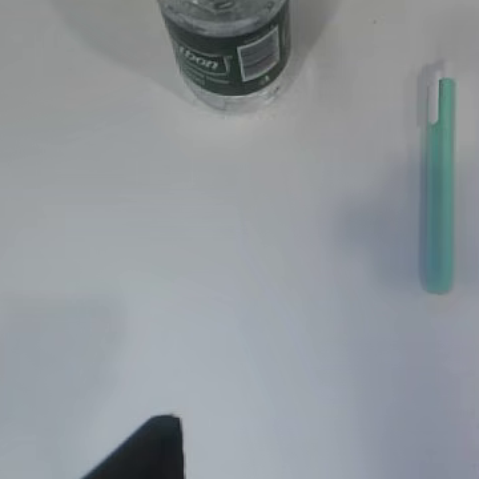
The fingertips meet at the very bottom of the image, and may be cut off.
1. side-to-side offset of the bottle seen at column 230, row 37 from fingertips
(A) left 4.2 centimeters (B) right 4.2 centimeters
A
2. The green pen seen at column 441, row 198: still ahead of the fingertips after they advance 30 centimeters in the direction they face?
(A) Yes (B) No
B
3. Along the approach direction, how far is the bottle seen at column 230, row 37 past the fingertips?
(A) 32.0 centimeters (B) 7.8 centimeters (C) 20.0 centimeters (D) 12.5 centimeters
C
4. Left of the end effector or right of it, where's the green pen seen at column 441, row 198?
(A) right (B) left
A
